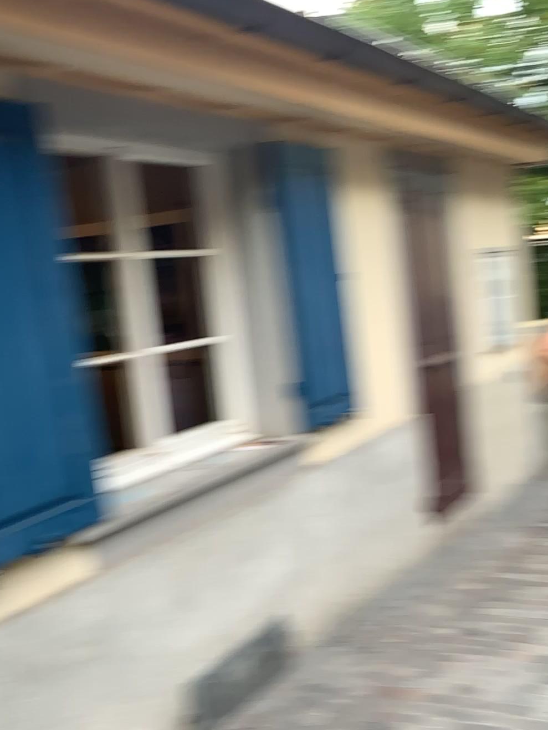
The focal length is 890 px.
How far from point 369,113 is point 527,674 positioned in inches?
103

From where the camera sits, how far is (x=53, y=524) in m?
2.61

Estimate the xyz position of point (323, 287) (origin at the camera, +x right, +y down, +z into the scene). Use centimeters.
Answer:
(24, -36, 420)

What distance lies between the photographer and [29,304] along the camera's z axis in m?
2.59

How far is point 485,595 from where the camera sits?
14.6 ft

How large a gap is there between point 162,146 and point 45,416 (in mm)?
1301

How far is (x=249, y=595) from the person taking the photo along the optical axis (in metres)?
3.56

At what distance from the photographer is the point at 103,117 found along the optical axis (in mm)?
3031

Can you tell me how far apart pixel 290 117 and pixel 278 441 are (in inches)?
56.2

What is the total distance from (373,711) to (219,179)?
2240 mm

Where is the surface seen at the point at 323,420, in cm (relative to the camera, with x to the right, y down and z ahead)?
(23, 26, 415)

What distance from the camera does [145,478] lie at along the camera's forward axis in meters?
3.20

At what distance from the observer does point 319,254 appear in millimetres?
4199

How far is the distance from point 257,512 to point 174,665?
0.75 metres

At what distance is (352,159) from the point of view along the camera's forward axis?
15.6ft

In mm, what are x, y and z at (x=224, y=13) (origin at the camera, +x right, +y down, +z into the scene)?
(-152, -1087, 2808)

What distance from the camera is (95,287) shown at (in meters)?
3.36

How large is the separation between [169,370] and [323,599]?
52.5 inches
